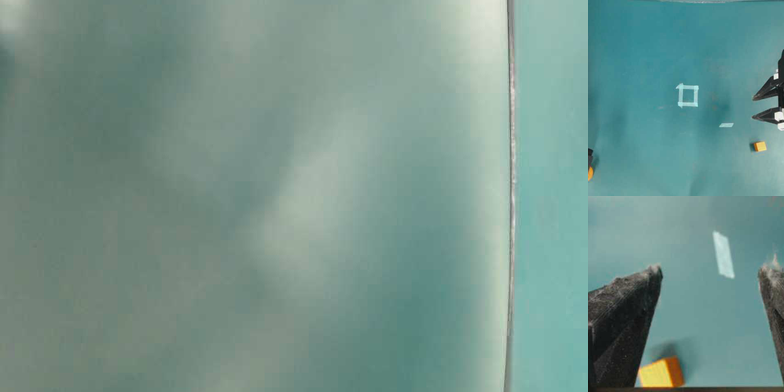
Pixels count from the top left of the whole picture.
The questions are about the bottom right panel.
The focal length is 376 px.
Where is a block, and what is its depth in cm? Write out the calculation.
Position in the image: (660, 372)
Opposite edges: (639, 380), (681, 370)
Apparent span = √((681 - 639)² + (380 - 370)²) = 43 px
True span ≈ 3.5 cm
Depth = focal length × true span / apparent span = 376 × 3.5 / 43 = 30.6 cm
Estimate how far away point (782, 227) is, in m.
0.318
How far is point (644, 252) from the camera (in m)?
0.347
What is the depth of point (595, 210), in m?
0.369
